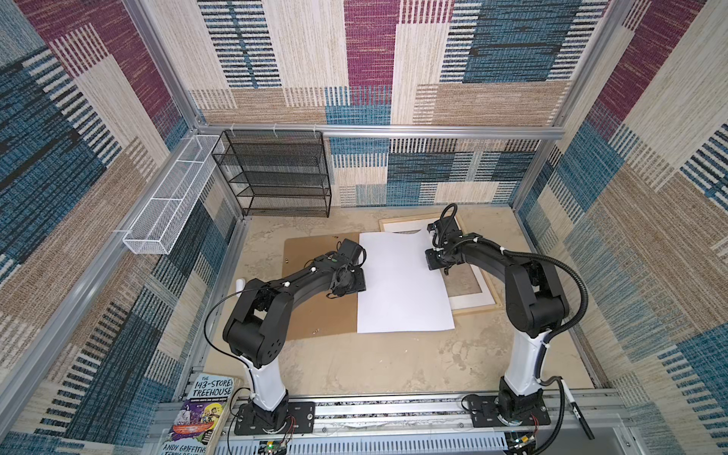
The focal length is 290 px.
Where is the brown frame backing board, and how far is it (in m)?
(301, 248), 1.131 m
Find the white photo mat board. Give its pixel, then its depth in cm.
(458, 302), 97.1 cm
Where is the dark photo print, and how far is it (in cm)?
(401, 294), 95.7 cm
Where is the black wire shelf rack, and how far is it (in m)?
(272, 173), 1.126 m
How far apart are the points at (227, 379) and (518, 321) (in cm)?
74.4
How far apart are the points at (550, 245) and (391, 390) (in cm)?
76.6
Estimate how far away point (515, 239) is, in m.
1.143
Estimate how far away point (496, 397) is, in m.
0.771
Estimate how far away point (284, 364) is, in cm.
84.1
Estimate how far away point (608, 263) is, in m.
0.799
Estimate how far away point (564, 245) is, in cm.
97.6
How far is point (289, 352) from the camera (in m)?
0.860
